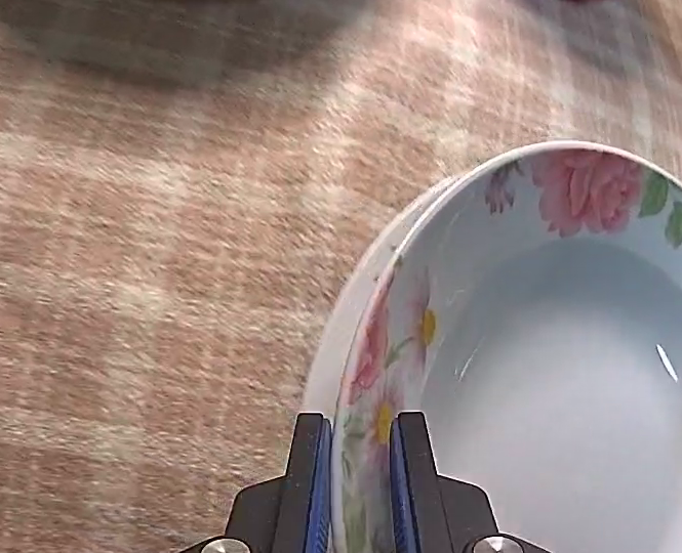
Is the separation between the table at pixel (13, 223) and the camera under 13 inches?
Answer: yes
